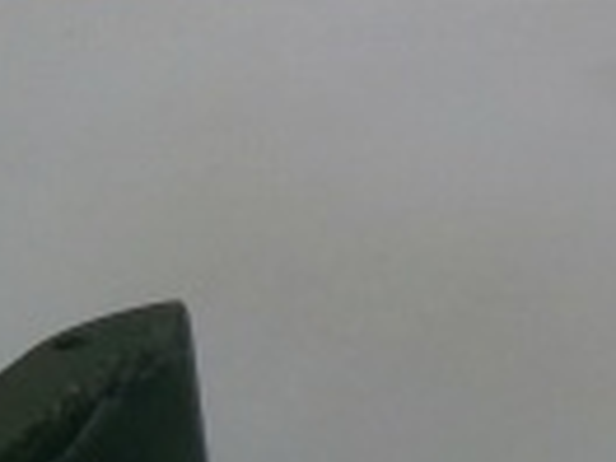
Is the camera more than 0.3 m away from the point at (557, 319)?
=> no
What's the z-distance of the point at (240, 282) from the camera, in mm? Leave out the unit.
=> 249
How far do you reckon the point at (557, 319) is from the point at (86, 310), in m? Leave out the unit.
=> 0.106
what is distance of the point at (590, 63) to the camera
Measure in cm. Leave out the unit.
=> 31.5
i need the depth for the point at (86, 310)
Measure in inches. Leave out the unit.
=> 9.7
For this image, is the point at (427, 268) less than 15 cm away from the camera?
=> no
